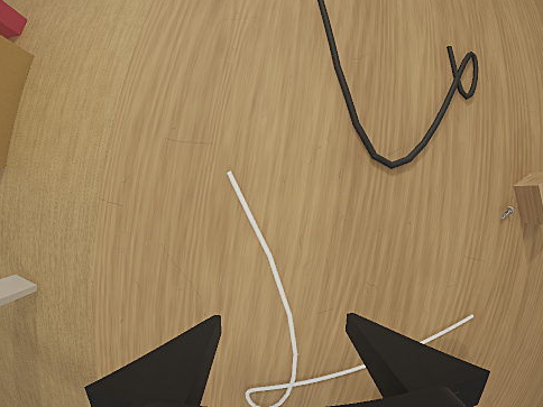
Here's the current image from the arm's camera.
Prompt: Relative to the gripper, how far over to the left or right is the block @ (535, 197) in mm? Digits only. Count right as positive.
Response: +295

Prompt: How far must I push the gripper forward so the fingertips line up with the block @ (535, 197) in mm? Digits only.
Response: 80

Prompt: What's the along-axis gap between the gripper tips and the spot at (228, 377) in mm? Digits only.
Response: 110

